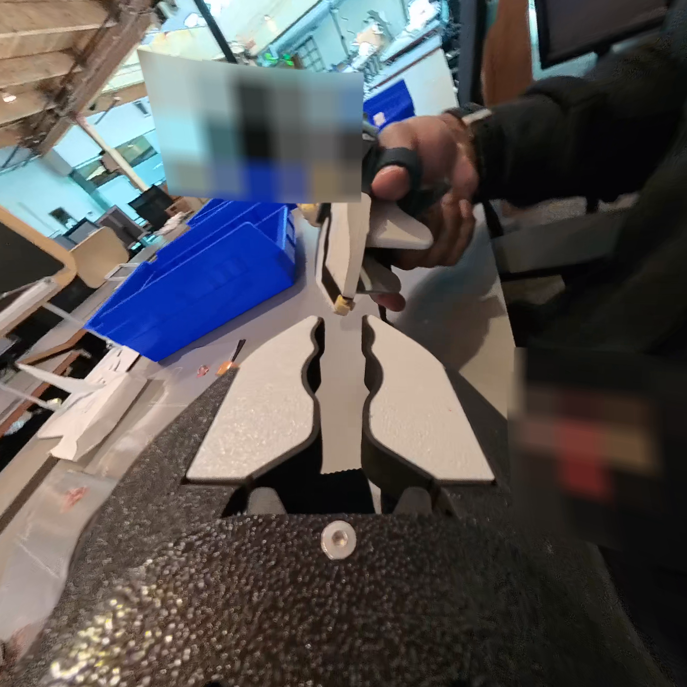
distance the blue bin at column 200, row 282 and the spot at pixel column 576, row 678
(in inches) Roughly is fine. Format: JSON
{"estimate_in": 16}
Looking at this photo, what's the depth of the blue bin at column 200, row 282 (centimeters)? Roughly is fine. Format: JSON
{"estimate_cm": 37}
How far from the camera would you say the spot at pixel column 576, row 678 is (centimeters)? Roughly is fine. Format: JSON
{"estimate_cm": 4}
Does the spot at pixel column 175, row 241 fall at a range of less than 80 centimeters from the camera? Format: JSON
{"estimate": true}
